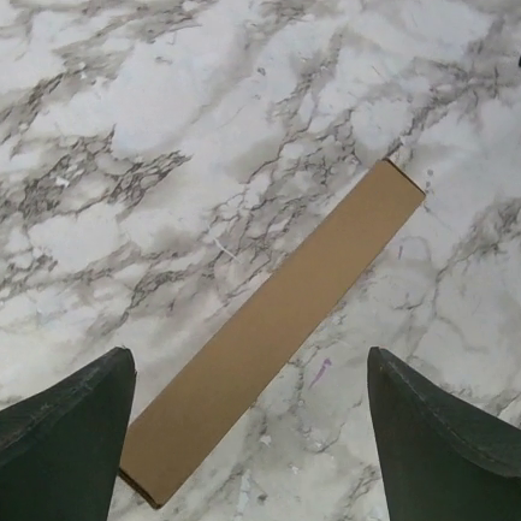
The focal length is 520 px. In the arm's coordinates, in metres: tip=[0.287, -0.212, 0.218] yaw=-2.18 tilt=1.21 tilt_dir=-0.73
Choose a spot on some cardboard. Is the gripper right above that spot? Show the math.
Cardboard: pixel (175, 432)
Where the gripper would land: (202, 391)
Error right in the image ≈ -0.010 m
Error up in the image ≈ -0.017 m
Image right, in the arm's axes = (cos(yaw), sin(yaw)) = (cos(-2.18), sin(-2.18)) = (-0.572, -0.820)
Image up, in the arm's axes = (-sin(yaw), cos(yaw)) = (0.820, -0.572)
Move = error right × image right + error up × image up = -0.010 × (-0.572, -0.820) + (-0.017) × (0.820, -0.572) = (-0.008, 0.018) m
Goal = tip + move = (0.287, -0.212) + (-0.008, 0.018) = (0.279, -0.194) m
Distance to move = √((-0.008)² + 0.018²) = 0.01970 m
Lined up (within 0.02 m)? 0.01970 < 0.02, so yes
